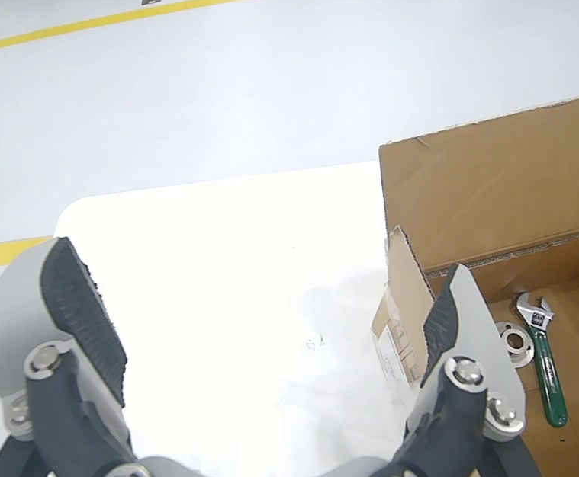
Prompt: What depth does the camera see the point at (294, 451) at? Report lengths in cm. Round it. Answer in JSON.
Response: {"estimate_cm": 41}

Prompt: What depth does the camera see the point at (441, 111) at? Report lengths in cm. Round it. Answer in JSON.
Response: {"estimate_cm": 148}

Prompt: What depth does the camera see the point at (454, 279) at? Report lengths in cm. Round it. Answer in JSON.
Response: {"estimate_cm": 12}

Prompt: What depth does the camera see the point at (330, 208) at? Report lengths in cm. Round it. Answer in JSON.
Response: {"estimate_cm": 56}

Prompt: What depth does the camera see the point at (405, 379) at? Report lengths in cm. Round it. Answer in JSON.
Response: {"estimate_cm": 35}

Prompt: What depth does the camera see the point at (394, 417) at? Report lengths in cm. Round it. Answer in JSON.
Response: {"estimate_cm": 42}

